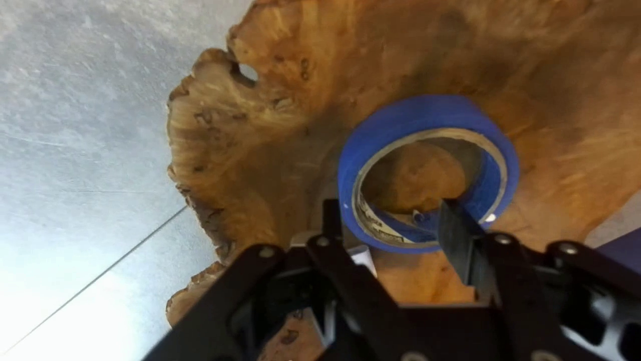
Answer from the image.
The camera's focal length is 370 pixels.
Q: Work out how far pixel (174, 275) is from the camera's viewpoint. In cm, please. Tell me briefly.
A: Looking through the camera, pixel (174, 275) is about 28.8 centimetres away.
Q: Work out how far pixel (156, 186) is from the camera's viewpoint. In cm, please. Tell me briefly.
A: Looking through the camera, pixel (156, 186) is about 23.9 centimetres away.
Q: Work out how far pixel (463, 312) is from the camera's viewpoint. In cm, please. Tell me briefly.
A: Looking through the camera, pixel (463, 312) is about 9.4 centimetres away.
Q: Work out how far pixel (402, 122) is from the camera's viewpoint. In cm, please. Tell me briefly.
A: Looking through the camera, pixel (402, 122) is about 16.1 centimetres away.
